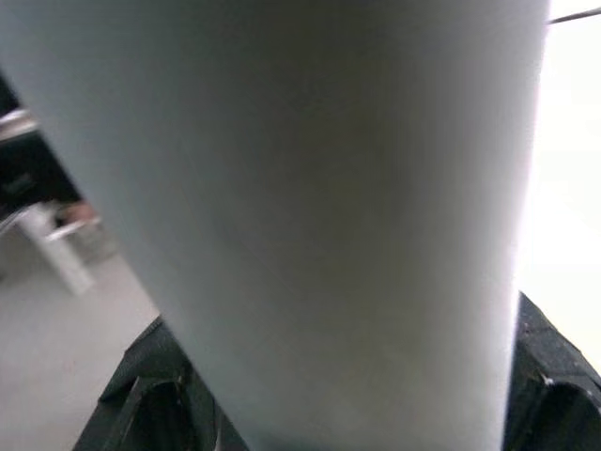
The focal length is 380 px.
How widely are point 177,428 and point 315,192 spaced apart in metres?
0.050

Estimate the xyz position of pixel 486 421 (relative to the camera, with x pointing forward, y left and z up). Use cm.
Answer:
(6.3, -3.1, -3.3)

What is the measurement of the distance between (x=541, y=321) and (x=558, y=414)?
15 millimetres

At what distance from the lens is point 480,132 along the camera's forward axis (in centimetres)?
4.6

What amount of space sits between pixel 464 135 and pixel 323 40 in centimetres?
2.0

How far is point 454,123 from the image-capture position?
45 millimetres

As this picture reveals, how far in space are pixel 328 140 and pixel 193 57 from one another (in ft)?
0.057

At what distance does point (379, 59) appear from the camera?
43 millimetres

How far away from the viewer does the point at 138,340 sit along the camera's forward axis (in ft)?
0.241

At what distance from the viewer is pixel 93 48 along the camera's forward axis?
0.135 ft

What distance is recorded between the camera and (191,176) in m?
0.045

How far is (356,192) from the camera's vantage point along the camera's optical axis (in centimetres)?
4.6

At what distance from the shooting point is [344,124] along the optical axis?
0.144 ft

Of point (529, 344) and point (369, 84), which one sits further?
point (529, 344)

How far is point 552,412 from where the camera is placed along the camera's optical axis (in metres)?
0.061

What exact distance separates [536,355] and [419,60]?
0.052 m

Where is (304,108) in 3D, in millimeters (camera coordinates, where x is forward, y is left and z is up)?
(43, 0, 13)

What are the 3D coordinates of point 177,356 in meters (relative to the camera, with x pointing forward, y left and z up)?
(0.067, 0.022, -0.024)

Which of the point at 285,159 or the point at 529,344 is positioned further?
the point at 529,344
